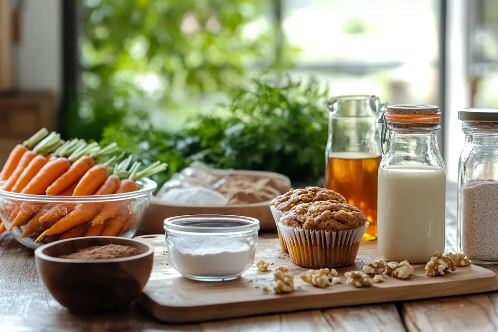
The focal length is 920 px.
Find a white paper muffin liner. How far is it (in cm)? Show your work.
Position in the image: (322, 245)
Edges: (286, 244), (358, 247)
Span in the image = √((358 - 286)² + (247 - 244)²) = 72 px
True span ≈ 6.7 cm
Distance = focal length × true span / span in the image = 920 × 6.7 / 72 = 85.6 cm
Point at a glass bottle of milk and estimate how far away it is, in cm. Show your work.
Position in the image: (412, 185)
Edges: (410, 261), (412, 106)
Span in the image = √((412 - 410)² + (261 - 106)²) = 155 px
True span ≈ 14.3 cm
Distance = focal length × true span / span in the image = 920 × 14.3 / 155 = 84.9 cm
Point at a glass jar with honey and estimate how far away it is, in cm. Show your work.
Position in the image: (355, 153)
Edges: (350, 96), (364, 239)
Span in the image = √((364 - 350)² + (239 - 96)²) = 144 px
True span ≈ 15.1 cm
Distance = focal length × true span / span in the image = 920 × 15.1 / 144 = 96.5 cm
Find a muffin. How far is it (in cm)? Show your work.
Position in the image: (323, 233)
Edges: (281, 235), (366, 229)
Span in the image = √((366 - 281)² + (235 - 229)²) = 85 px
True span ≈ 7.8 cm
Distance = focal length × true span / span in the image = 920 × 7.8 / 85 = 84.4 cm
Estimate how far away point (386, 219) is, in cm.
84.9
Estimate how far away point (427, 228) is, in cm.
83.9
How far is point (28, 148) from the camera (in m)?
1.036
